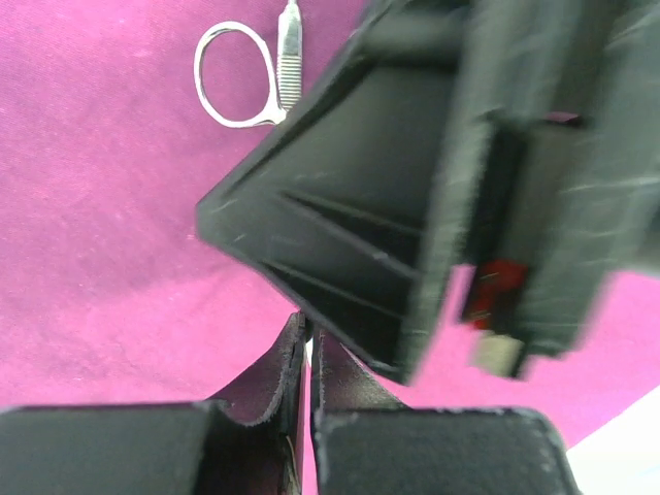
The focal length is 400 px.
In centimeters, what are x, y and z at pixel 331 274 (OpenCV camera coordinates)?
(-0.1, 0.6, 9.4)

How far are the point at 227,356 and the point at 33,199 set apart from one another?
0.354 feet

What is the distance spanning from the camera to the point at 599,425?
31.3cm

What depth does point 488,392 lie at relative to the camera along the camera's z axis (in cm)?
26.2

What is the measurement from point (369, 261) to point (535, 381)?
24.1 centimetres

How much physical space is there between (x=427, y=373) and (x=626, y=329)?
0.147 meters

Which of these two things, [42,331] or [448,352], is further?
[448,352]

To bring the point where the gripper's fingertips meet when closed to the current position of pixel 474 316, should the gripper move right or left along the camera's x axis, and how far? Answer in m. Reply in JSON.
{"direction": "right", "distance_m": 0.037}

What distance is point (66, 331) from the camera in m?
0.178

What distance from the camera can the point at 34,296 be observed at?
168 millimetres

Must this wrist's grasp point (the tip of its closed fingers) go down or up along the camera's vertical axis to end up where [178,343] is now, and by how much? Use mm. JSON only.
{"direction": "down", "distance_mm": 21}

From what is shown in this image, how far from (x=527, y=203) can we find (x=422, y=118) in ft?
0.078

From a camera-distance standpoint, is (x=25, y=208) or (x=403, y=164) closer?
(x=403, y=164)

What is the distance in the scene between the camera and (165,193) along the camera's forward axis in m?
0.164

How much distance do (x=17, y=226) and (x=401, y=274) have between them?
15.8 centimetres

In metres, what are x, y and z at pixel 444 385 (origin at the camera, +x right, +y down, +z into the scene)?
(0.067, 0.084, 0.249)

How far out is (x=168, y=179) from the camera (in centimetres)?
16.2

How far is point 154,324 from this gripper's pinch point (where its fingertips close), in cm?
8.7

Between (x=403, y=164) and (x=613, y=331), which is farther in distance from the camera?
(x=613, y=331)

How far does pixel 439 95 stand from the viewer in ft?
0.229

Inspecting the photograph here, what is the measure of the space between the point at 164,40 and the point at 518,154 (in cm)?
13.3

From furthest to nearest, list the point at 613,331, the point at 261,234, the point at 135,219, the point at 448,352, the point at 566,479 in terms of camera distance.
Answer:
the point at 613,331, the point at 448,352, the point at 135,219, the point at 261,234, the point at 566,479

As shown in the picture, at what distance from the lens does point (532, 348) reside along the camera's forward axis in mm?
70

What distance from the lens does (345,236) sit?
87 millimetres

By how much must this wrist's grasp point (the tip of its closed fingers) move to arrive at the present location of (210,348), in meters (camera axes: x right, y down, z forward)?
(-0.054, 0.024, 0.051)

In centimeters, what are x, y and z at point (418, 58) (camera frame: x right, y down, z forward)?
(1.3, -3.1, 6.5)

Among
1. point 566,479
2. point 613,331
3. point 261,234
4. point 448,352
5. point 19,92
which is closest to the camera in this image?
point 566,479
